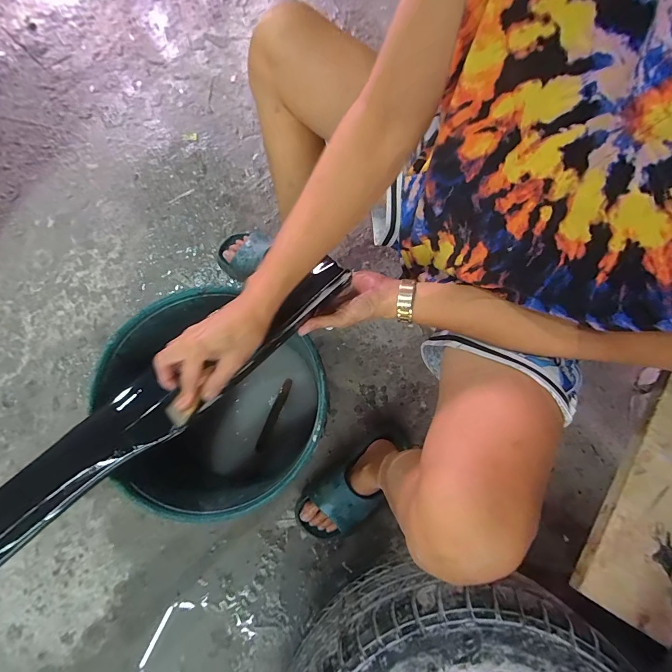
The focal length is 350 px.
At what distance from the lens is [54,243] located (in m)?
0.852

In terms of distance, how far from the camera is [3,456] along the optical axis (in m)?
0.743

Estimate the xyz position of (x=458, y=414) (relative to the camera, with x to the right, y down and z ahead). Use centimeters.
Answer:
(12.5, 8.0, 35.7)

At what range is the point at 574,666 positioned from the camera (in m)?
0.476

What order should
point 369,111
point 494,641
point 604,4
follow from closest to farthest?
point 604,4 → point 369,111 → point 494,641

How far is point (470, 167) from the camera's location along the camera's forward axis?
0.338 meters

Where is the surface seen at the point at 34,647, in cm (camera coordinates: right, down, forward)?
(-57.1, 59.1, 66.6)

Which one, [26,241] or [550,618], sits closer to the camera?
[550,618]

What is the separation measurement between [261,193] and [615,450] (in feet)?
3.280

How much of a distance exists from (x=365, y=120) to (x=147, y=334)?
0.409m

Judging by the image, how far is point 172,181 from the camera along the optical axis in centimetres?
89.2

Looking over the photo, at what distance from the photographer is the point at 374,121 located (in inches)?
12.63

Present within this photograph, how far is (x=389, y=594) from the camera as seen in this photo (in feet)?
1.786

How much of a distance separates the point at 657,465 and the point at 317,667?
513 mm

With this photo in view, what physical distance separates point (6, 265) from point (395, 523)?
107.2cm

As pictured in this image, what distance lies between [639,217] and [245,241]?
0.711 metres

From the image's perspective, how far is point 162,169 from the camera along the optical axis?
898 millimetres

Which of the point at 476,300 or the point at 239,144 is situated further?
the point at 239,144

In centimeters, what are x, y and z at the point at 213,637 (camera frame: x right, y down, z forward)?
(-23.5, 57.9, 67.4)

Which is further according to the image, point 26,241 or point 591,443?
point 26,241

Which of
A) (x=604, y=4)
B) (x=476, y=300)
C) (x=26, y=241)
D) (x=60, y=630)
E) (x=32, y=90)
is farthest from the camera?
(x=32, y=90)

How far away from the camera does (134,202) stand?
2.898 feet

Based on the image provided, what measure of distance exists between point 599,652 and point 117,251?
45.42 inches
